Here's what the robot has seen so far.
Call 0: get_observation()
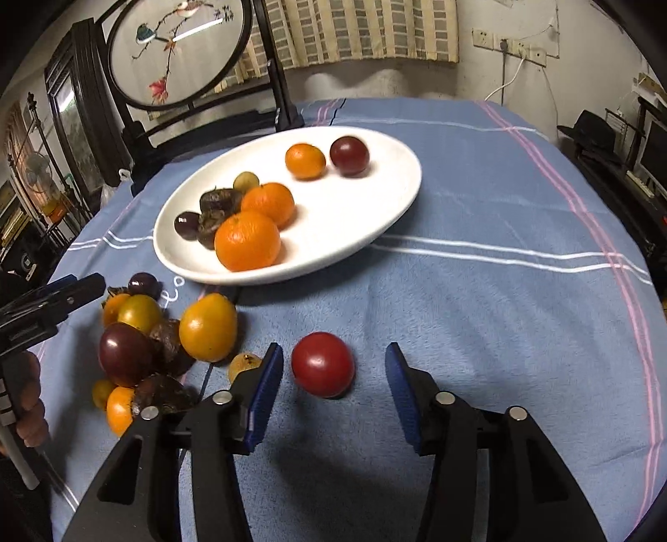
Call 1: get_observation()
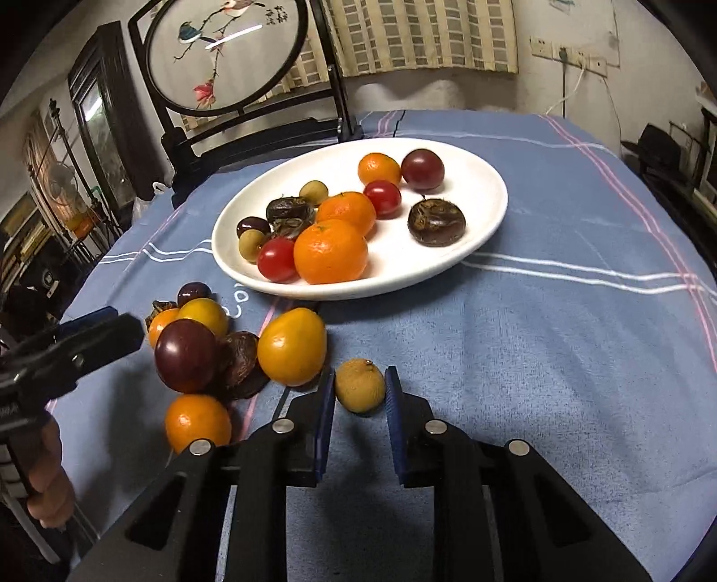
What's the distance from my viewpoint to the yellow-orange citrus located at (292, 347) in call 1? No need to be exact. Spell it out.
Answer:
Thirteen centimetres.
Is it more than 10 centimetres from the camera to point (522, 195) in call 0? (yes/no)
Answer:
Yes.
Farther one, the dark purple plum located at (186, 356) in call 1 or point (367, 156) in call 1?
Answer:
Point (367, 156) in call 1.
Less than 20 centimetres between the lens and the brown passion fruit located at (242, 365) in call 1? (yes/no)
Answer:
Yes.
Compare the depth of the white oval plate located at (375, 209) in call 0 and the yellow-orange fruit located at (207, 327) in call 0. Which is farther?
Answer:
The white oval plate.
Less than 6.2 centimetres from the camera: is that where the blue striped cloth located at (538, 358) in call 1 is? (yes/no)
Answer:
No.
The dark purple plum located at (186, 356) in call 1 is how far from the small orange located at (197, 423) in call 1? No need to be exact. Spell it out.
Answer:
Three centimetres.
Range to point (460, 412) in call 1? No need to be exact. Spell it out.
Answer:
Twelve centimetres.
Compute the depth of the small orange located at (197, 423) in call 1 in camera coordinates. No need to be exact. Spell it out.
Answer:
Eleven centimetres.
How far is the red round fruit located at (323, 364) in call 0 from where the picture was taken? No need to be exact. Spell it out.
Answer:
Eleven centimetres.
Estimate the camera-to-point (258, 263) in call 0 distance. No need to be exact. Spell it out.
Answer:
Sixteen centimetres.
